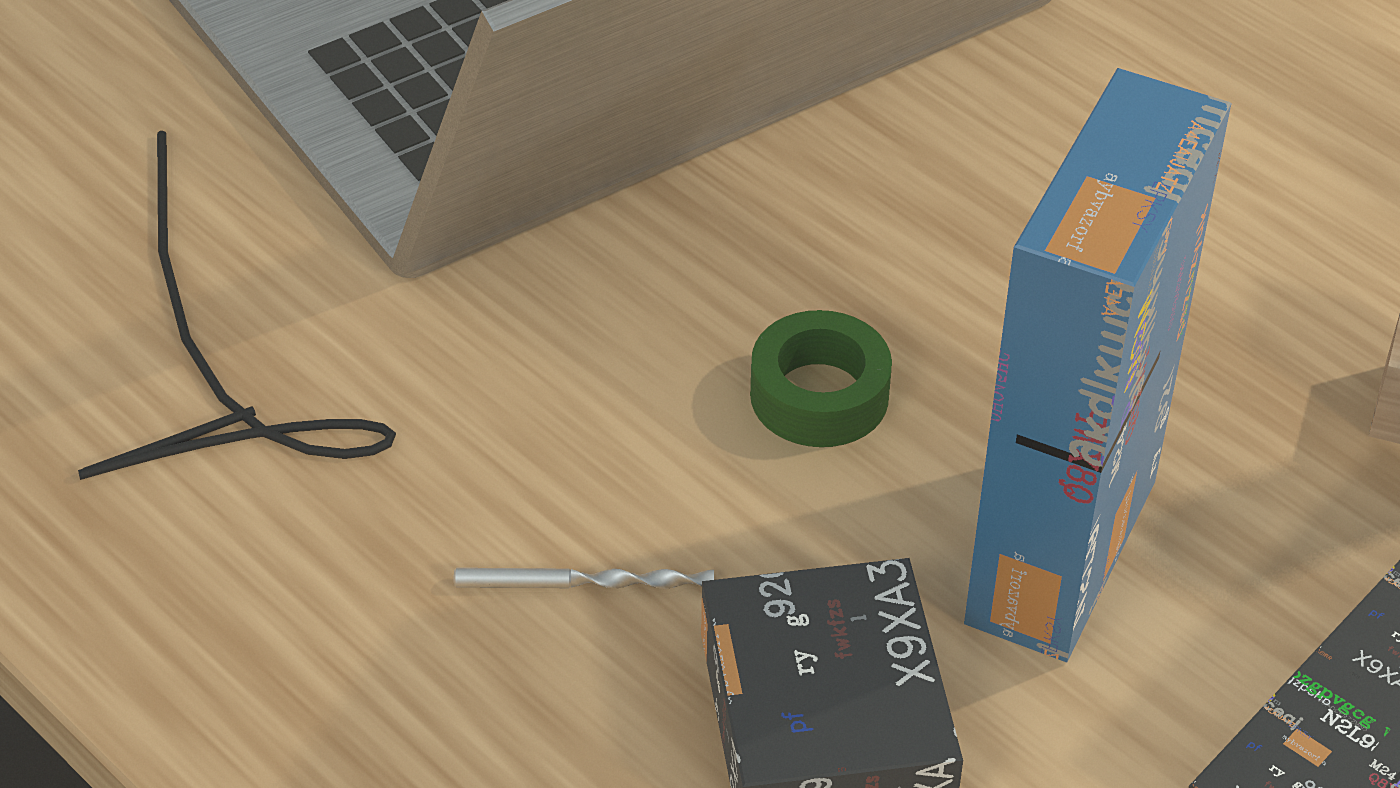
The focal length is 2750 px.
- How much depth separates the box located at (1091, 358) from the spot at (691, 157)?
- 272 mm.
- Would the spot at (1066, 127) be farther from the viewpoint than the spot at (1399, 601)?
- Yes.
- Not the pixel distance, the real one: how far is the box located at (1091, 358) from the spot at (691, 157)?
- 309 mm.
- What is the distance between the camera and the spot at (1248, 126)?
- 1122 mm.
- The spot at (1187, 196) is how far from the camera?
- 838 mm.
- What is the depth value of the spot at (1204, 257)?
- 1069 mm.
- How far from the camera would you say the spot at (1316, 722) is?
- 884 mm.
